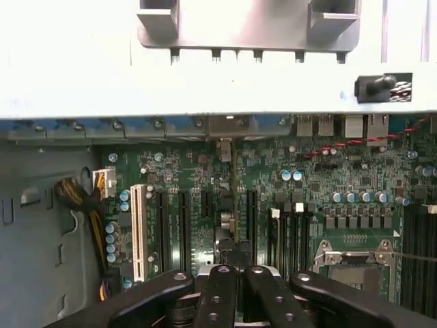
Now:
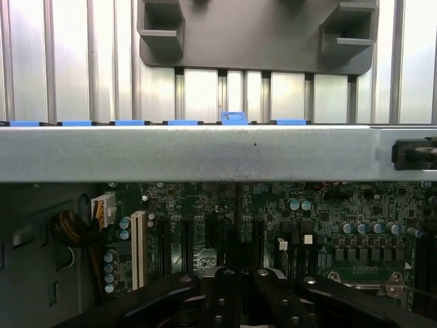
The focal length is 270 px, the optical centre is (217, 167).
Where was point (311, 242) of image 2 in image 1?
[302, 210]
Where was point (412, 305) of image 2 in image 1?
[400, 272]
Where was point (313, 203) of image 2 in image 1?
[305, 174]
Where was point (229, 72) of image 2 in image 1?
[222, 52]
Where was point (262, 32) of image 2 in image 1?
[253, 12]
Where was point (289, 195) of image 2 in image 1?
[281, 167]
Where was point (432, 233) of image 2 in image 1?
[419, 201]
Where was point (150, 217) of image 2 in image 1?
[149, 189]
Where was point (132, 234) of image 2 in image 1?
[132, 205]
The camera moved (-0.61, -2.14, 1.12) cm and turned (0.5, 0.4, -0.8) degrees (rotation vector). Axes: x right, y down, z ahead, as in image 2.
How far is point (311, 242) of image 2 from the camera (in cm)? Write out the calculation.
In image 1: (302, 210)
Lens distortion: small
With the camera's turn undone = (302, 210) rotated by (-0.5, -0.4, 0.8) degrees = (299, 213)
Disparity in y = 213 - 242 = -29 px
Pixels from centre = 213 - 167 = 46 px
Depth = (focal length × move down - pixels from centre × move ahead) / disparity = (270 × (-2.14) - 46 × 1.12) / (-29) = (-577.8 - 51.52) / (-29) = -629.32 / (-29) = 21.7 cm
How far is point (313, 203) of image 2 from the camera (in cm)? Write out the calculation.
In image 1: (305, 174)
Lens distortion: small
With the camera's turn undone = (305, 174) rotated by (-0.5, -0.4, 0.8) degrees = (303, 178)
Disparity in y = 178 - 203 = -25 px
Pixels from centre = 178 - 167 = 11 px
Depth = (focal length × move down - pixels from centre × move ahead) / disparity = (270 × (-2.14) - 11 × 1.12) / (-25) = (-577.8 - 12.32) / (-25) = -590.12 / (-25) = 23.6 cm
